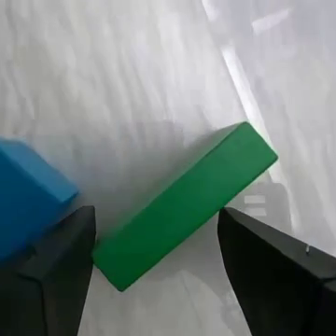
Input: How far do the fingertips need to slide left or right to match up with the blue block located at (0, 195)? In centimeters, please. Tell me briefly.
Output: Probably 4.9 cm to the left.
Input: how far to the long green block located at (186, 202) from gripper tips in each direction
In centimeters, please. Tell me briefly.
Output: 0.7 cm to the right, 1.4 cm up and 1.3 cm back in the gripper frame.
Input: Depth of the blue block located at (0, 195) from the viewer? In centimeters, please. Tell me briefly.
Output: It's roughly 9.0 cm from the lens.
